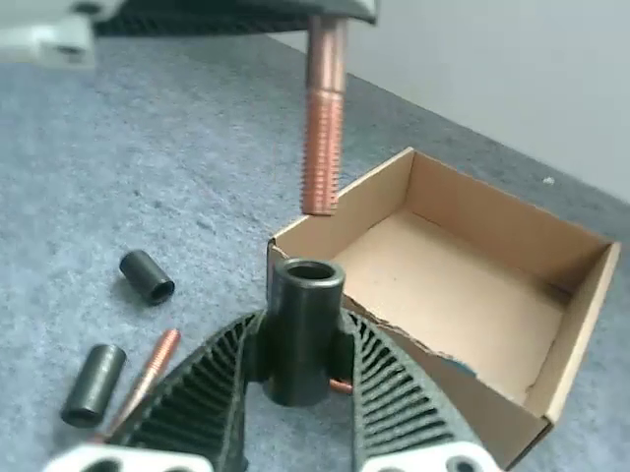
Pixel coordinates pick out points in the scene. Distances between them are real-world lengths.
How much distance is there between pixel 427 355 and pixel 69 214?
0.258 meters

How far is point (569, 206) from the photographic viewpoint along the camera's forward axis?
0.393m

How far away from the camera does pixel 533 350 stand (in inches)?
10.35

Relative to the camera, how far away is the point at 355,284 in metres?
0.285

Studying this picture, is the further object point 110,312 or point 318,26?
point 110,312

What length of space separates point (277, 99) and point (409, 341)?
36.9 cm

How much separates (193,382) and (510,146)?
45.4 cm

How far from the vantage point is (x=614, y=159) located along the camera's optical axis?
40.5 centimetres

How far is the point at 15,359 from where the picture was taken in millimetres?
219

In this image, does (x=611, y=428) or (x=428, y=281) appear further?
(x=428, y=281)

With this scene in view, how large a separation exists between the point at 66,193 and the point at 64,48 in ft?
0.888

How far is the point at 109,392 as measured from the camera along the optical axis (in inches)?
7.99

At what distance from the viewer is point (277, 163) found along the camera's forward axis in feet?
1.283

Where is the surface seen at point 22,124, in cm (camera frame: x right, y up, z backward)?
(-26.9, 9.9, -39.2)

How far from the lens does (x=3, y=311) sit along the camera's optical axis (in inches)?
9.45

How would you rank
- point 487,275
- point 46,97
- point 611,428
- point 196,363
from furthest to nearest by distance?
point 46,97 → point 487,275 → point 611,428 → point 196,363

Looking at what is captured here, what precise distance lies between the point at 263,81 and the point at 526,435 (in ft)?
1.527

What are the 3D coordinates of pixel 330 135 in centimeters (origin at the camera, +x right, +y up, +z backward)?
(0.1, 2.4, -10.4)

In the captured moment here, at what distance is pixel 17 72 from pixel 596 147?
23.23 inches

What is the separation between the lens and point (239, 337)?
11.1cm

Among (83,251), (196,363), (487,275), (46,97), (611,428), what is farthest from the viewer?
(46,97)

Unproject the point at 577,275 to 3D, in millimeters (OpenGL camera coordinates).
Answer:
(165, -26, -294)

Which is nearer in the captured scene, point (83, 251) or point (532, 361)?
point (532, 361)
